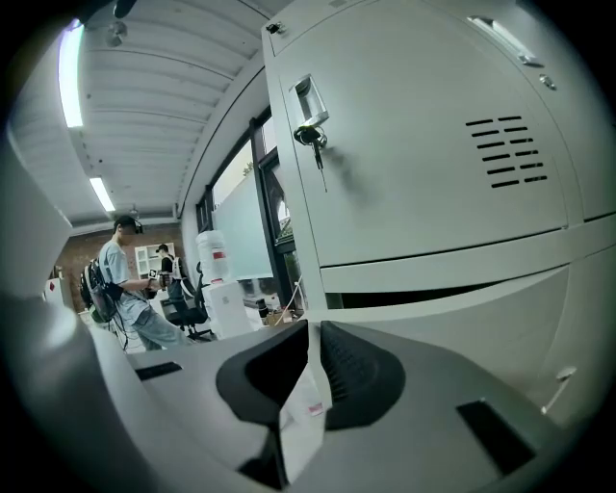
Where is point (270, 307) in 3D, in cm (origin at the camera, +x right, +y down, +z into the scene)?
(-39.9, 63.7, 143.6)

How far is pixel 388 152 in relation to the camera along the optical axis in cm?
12.1

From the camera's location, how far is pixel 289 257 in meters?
1.435

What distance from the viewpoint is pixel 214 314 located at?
3.671 feet

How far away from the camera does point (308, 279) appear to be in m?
0.196

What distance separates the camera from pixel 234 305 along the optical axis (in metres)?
1.243

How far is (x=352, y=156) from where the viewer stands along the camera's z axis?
0.470 feet

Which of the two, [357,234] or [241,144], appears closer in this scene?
[357,234]

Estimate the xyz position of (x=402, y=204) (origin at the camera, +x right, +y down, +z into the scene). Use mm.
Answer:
(89, -40, 122)

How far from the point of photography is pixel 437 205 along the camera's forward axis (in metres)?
0.103

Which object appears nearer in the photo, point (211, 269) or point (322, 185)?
point (322, 185)

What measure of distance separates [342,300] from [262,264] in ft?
5.191

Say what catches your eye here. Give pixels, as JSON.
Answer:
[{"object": "slim strip", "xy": [305, 405]}]

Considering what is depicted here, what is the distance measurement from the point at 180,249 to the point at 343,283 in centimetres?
495.1

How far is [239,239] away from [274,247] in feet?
2.820

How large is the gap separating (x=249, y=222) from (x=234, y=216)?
475 millimetres

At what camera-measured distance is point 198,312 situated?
1.803 metres

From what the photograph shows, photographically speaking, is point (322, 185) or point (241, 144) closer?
point (322, 185)
